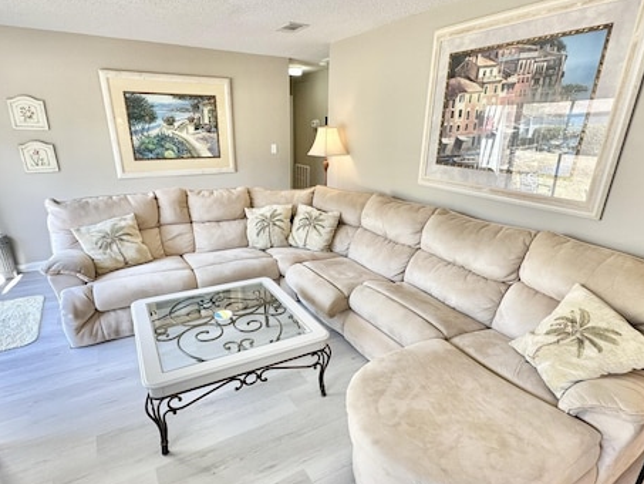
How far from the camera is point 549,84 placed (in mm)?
2146

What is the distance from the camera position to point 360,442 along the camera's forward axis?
127 centimetres

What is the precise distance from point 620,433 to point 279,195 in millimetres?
3043

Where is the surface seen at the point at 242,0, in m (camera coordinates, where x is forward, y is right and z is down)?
(2.64, -0.57, -1.69)

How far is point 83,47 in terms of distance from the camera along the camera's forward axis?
3.57m

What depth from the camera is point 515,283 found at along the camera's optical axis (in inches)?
81.9

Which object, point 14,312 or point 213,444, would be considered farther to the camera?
point 14,312

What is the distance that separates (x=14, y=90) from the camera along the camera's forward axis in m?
3.40

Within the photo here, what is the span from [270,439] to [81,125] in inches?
145

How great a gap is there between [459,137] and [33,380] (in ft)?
10.7

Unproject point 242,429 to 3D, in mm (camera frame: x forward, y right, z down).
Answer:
(1778, -412, 971)

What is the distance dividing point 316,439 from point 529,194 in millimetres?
1950

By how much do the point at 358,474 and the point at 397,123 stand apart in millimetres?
2765

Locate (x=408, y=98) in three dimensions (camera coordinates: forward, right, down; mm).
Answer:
(3111, 728, -1190)

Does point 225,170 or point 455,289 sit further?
point 225,170

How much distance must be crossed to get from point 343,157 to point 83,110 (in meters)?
2.71

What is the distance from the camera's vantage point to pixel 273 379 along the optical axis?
2155 mm

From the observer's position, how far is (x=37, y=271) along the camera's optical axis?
3.69m

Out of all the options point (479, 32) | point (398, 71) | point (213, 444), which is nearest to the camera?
point (213, 444)

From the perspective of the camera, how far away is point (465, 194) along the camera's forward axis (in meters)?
2.75

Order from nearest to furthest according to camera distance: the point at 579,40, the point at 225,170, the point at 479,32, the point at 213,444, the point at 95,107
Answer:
the point at 213,444
the point at 579,40
the point at 479,32
the point at 95,107
the point at 225,170

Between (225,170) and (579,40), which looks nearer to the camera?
(579,40)

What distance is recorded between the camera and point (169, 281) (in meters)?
2.63
